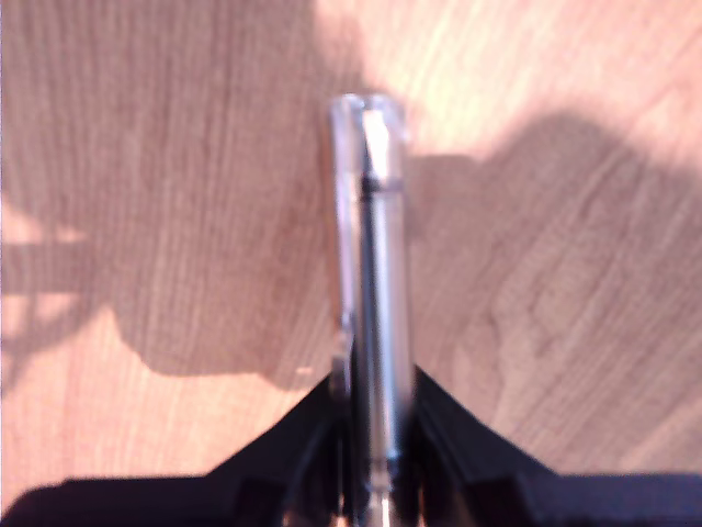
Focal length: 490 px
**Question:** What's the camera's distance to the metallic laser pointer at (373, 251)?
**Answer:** 97 mm.

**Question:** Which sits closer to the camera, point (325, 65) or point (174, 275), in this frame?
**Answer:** Point (325, 65).

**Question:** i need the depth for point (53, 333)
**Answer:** 149 mm.

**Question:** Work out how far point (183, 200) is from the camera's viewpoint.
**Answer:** 128 mm.

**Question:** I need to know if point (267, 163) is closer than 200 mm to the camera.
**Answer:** Yes.

